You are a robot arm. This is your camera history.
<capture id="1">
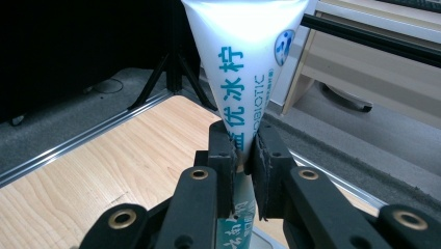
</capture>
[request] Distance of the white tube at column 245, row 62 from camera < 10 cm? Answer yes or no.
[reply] yes
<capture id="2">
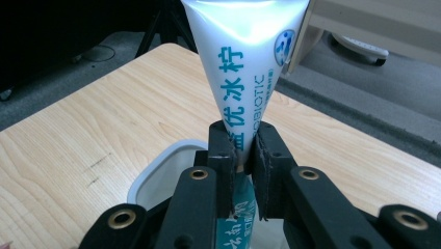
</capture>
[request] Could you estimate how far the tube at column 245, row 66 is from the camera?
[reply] 7 cm.
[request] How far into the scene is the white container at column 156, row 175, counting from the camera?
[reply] Looks like 18 cm.
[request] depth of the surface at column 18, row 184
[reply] About 27 cm from the camera.
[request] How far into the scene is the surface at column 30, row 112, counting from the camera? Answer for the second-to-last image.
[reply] Maybe 133 cm.
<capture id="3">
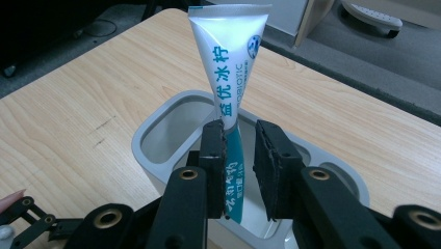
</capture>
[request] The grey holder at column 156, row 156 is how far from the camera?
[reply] Depth: 19 cm.
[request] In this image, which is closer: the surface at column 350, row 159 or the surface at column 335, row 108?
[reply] The surface at column 350, row 159 is the nearer one.
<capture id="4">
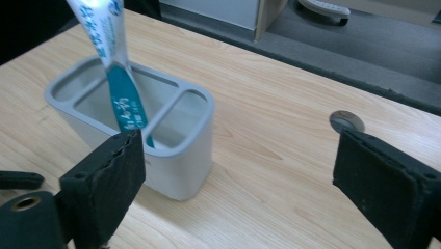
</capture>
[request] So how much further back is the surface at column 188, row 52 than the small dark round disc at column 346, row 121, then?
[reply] 9 cm farther.
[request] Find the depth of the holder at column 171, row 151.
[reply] Maybe 17 cm.
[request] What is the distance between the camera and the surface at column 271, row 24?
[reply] Maybe 158 cm.
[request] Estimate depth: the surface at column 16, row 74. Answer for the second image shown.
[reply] I'd say 112 cm.
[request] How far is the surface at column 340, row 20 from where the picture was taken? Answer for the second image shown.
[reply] The surface at column 340, row 20 sits about 110 cm away.
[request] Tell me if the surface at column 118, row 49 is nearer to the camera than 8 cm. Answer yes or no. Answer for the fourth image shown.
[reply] no
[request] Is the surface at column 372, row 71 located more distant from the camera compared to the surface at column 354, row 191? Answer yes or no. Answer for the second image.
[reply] yes
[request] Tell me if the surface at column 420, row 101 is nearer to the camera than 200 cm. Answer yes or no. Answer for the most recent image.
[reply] yes
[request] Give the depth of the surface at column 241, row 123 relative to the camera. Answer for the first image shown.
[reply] 8 cm from the camera.
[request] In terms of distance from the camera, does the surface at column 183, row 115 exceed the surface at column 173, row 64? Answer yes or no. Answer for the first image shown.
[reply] no
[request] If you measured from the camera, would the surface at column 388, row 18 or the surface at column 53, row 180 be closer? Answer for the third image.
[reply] It looks like the surface at column 53, row 180 is nearer.
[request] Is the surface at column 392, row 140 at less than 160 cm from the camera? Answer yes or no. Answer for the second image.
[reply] yes
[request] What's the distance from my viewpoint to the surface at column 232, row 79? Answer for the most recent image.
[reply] I'd say 38 cm.
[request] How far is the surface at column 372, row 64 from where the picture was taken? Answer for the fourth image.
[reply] Maybe 133 cm.
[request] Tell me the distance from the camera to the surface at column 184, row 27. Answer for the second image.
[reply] About 130 cm from the camera.
